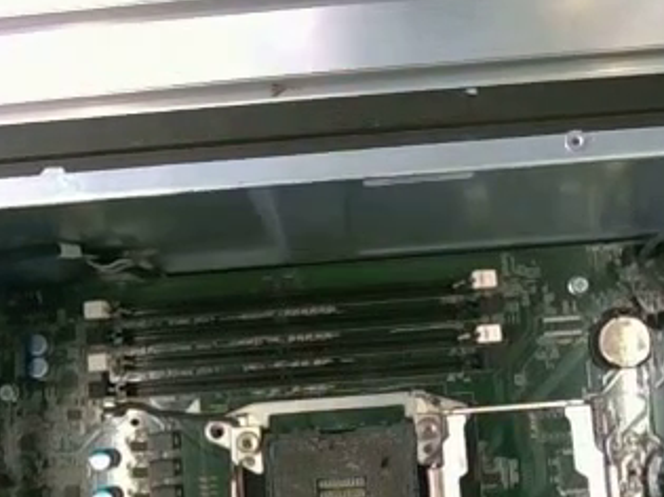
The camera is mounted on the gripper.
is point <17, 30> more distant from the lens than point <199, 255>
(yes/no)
Yes.
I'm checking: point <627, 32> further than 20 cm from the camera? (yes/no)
Yes.
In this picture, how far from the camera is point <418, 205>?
25 cm.
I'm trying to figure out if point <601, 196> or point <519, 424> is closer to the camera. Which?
Point <601, 196>.
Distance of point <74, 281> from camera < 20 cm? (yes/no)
No.
